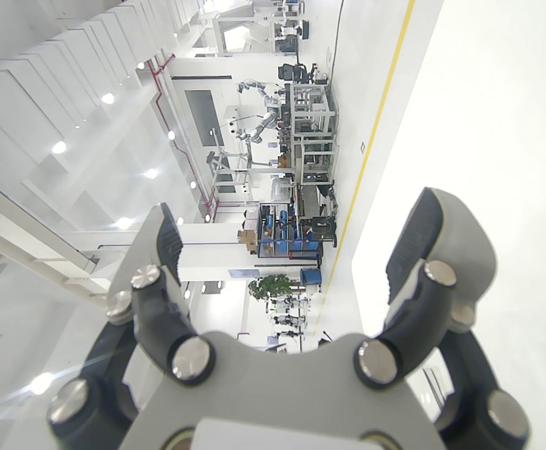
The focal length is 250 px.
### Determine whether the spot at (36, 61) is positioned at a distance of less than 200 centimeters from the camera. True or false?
false

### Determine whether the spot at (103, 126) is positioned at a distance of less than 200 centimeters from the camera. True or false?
false

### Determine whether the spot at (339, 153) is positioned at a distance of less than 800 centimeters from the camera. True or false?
true

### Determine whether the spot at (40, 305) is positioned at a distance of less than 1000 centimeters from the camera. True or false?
true

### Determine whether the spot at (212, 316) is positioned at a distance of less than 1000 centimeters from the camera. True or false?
true

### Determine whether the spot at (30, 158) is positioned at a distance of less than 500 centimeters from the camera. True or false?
true

